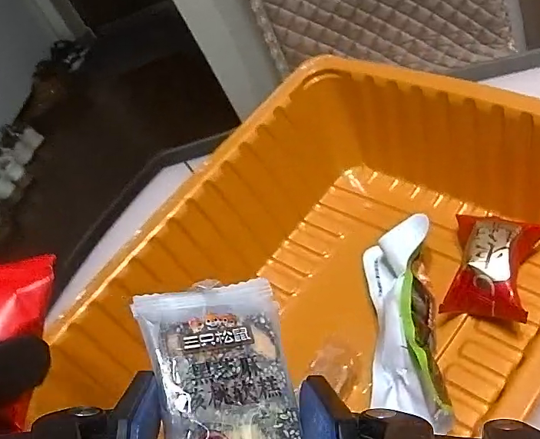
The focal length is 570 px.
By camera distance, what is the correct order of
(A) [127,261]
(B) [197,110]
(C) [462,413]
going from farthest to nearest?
1. (B) [197,110]
2. (A) [127,261]
3. (C) [462,413]

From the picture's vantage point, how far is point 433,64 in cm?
97.0

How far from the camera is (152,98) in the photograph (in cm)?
214.4

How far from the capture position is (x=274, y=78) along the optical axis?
4.441 feet

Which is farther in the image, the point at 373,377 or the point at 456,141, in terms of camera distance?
the point at 456,141

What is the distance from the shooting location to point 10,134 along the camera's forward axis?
224.9 centimetres

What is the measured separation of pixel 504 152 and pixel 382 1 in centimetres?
73.3

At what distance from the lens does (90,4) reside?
9.238 feet

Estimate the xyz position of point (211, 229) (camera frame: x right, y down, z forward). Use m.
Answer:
(-0.032, 0.005, 0.315)

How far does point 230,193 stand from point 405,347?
13.2 centimetres

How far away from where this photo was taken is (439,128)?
0.300m

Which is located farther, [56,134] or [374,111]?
[56,134]

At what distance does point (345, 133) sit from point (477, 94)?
0.099m

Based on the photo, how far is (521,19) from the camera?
3.670ft

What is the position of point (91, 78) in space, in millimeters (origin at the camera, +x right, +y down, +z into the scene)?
(-834, -670, 2560)

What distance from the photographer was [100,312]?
0.283 m

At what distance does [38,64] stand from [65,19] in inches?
14.39

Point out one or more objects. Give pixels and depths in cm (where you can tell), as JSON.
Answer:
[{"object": "red-and-silver candy", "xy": [490, 268], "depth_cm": 24.4}, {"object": "white-and-green wrapper", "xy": [398, 310], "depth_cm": 25.2}, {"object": "clear sesame-cake packet", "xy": [229, 410]}]
